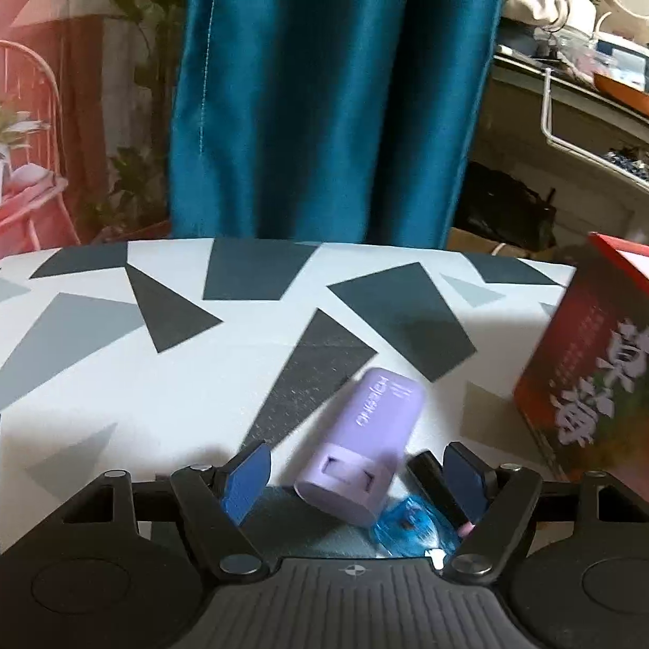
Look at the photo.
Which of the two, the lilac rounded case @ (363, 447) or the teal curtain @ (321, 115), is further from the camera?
teal curtain
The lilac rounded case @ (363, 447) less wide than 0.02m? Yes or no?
no
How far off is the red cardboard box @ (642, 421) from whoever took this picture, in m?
0.141
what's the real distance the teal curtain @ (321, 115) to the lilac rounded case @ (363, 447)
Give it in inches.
10.7
